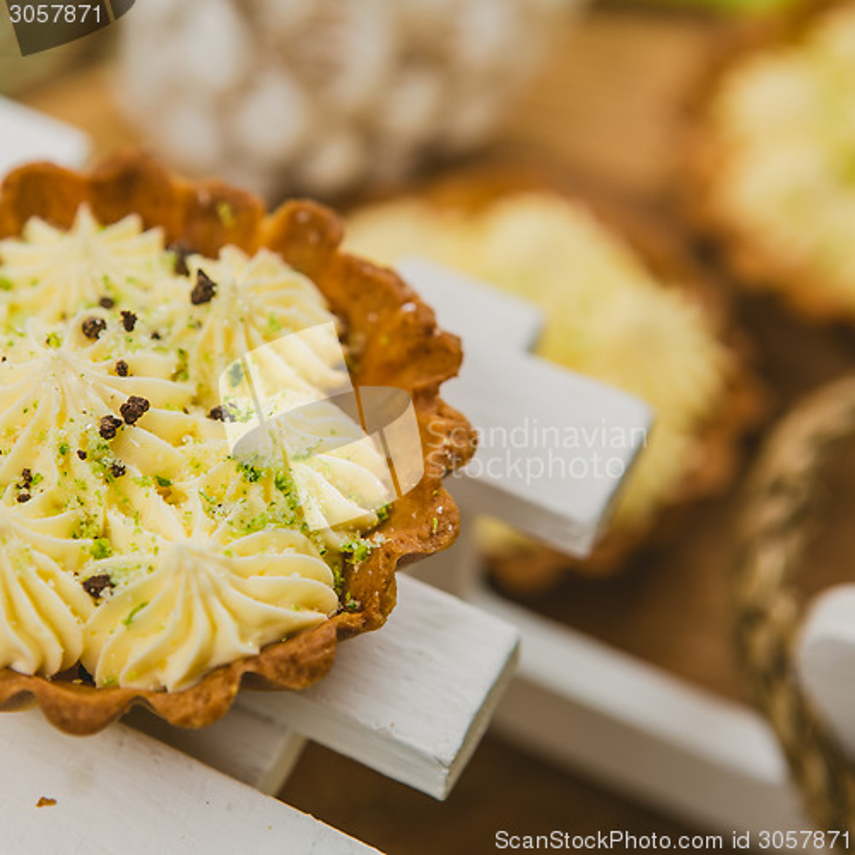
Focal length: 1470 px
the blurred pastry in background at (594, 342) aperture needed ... 0.085 m
